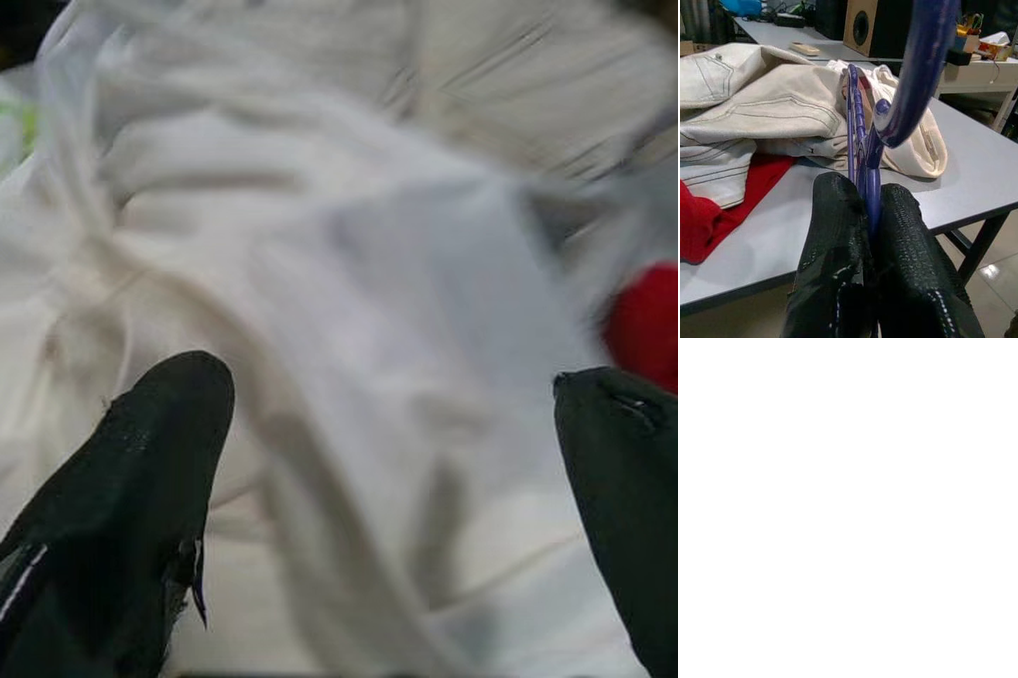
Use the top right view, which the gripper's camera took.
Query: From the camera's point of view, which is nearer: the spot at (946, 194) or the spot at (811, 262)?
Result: spot at (811, 262)
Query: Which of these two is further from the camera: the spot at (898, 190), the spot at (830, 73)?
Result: spot at (830, 73)
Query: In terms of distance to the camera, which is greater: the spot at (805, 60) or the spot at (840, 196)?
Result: spot at (805, 60)
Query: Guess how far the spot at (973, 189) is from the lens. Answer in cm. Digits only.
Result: 40.5
